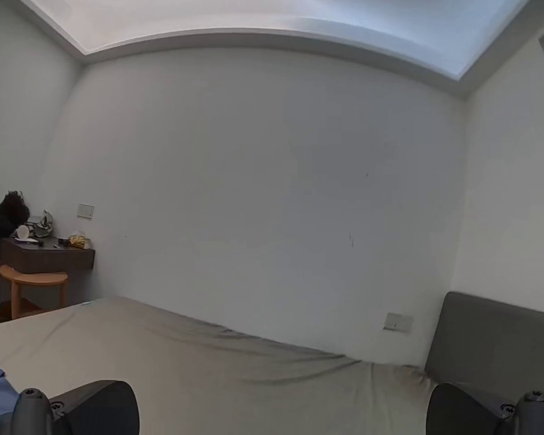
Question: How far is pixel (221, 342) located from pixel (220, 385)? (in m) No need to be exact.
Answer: Approx. 0.4 m

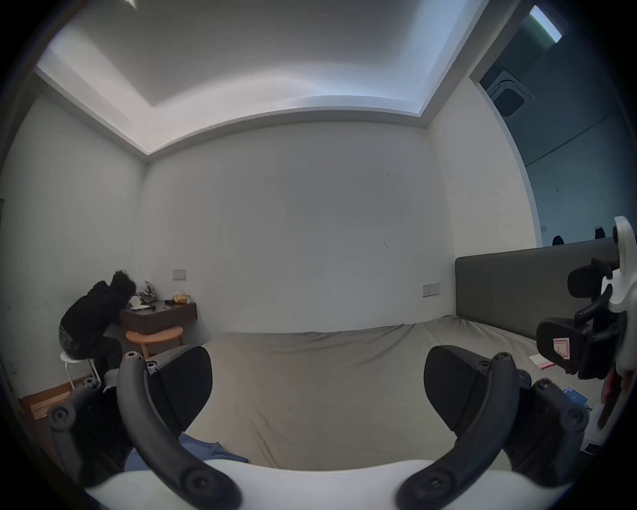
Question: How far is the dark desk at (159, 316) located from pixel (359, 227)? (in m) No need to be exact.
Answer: Approx. 1.6 m

